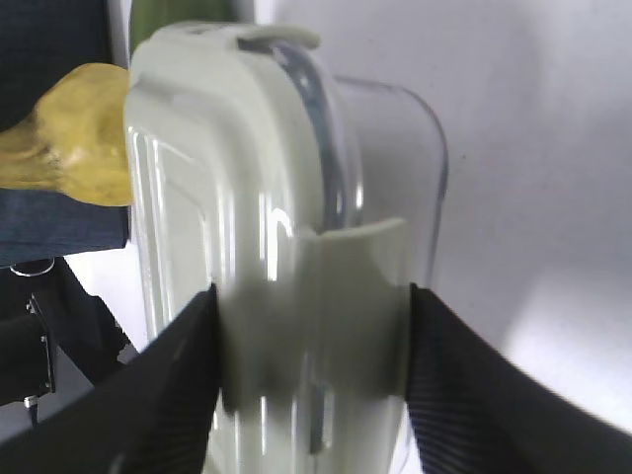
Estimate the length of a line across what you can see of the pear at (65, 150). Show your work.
Real span ≈ 5.8 cm
Edge pixels: (65, 75), (65, 194)
Span in the image = 194 − 75 = 119 px
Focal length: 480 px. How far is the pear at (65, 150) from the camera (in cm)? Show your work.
Depth = focal length × real span / span in the image = 480 × 5.8 / 119 = 23.4 cm
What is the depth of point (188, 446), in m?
0.09
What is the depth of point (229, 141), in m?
0.09
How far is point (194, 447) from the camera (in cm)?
9.0
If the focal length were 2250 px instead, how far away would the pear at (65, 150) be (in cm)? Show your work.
Depth = focal length × real span / span in the image = 2250 × 5.8 / 119 = 109.7 cm
